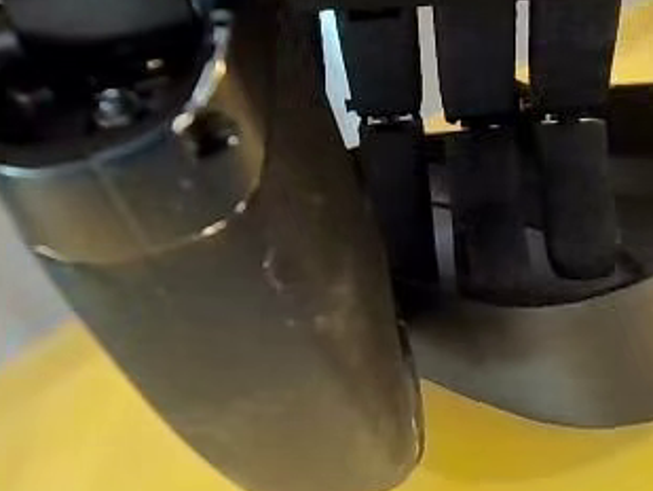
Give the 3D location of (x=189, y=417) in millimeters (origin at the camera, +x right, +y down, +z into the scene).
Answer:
(-15, 19, 75)

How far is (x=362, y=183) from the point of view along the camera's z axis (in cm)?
7.6

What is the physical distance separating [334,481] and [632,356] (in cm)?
5.2

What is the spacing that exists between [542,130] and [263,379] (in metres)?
0.080

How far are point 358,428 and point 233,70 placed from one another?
1.80 inches

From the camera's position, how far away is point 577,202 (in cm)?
12.2

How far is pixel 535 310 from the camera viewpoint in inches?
4.00

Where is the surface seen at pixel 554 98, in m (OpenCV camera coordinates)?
(0.044, -0.028, 0.117)

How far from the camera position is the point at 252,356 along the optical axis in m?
0.067

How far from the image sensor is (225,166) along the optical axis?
55 millimetres

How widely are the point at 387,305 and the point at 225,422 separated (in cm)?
2.3

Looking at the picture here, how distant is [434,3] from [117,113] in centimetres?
4.4

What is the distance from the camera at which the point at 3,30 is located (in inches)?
2.49

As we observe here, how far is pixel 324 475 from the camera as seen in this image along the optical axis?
0.084m

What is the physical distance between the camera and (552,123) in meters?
0.120

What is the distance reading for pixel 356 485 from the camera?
0.088 metres

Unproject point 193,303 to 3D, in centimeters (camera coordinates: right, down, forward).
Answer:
(-1.2, 0.5, 6.2)

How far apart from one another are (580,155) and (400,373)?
6.4cm
